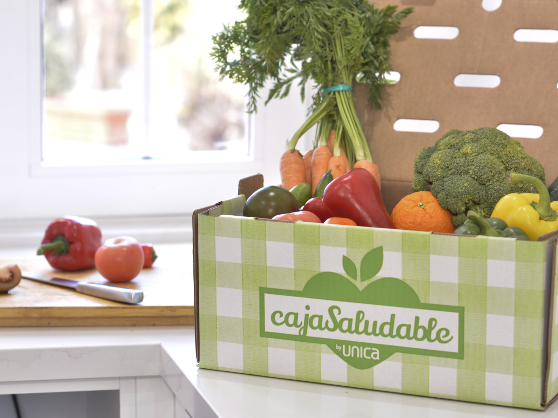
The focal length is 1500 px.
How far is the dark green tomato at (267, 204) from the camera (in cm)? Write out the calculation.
Edges: (243, 213), (296, 199)
True span across the line of sight: about 6.6 cm
Apparent span = sqrt((296 - 243)^2 + (213 - 199)^2) = 55 px
Depth = focal length * true span / apparent span = 1500 * 6.6 / 55 = 180.0 cm
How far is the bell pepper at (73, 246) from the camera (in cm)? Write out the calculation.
Edges: (41, 243), (102, 243)
True span across the line of sight: about 8.7 cm
Apparent span = 102 - 41 = 61 px
Depth = focal length * true span / apparent span = 1500 * 8.7 / 61 = 213.9 cm
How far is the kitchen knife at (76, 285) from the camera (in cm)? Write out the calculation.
Edges: (23, 277), (143, 297)
True span across the line of sight: about 16.8 cm
Apparent span = sqrt((143 - 23)^2 + (297 - 277)^2) = 122 px
Depth = focal length * true span / apparent span = 1500 * 16.8 / 122 = 206.6 cm
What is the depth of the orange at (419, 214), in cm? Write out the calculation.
Edges: (392, 211), (451, 215)
True span across the line of sight: about 6.8 cm
Apparent span = sqrt((451 - 392)^2 + (215 - 211)^2) = 59 px
Depth = focal length * true span / apparent span = 1500 * 6.8 / 59 = 172.9 cm
